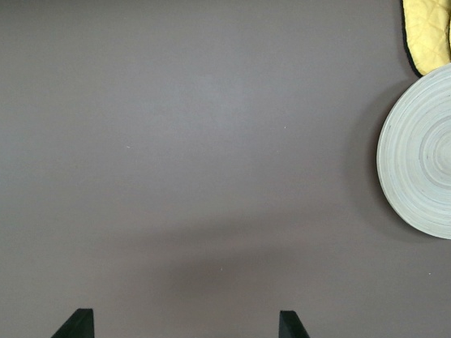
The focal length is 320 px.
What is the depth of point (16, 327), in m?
0.611
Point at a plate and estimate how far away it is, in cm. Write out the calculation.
Pixel: (420, 154)
Opposite edges: (420, 79), (420, 230)
Size in pixels = 230 - 79 = 151 px
Physical size ≈ 25.3 cm
Distance = focal length × physical size / size in pixels = 320 × 25.3 / 151 = 53.6 cm
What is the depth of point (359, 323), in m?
0.591
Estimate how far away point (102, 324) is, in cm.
60.5
